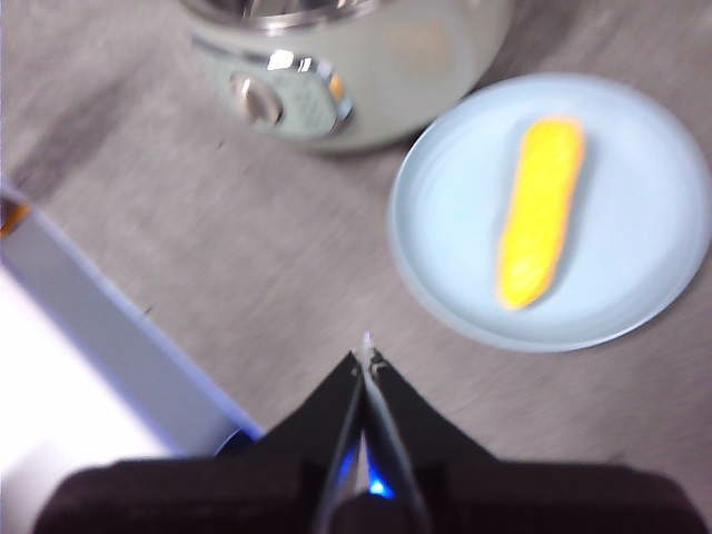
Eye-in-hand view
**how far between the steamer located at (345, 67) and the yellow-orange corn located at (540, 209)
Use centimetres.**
Approx. 15.2cm

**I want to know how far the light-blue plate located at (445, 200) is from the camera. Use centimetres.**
Approx. 37.4cm

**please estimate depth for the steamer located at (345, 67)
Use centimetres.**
Approx. 31.2cm

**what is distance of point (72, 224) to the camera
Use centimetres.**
Approx. 45.5cm

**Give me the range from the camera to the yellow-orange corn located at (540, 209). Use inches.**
Approx. 12.7in

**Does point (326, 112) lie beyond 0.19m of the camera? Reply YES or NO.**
YES

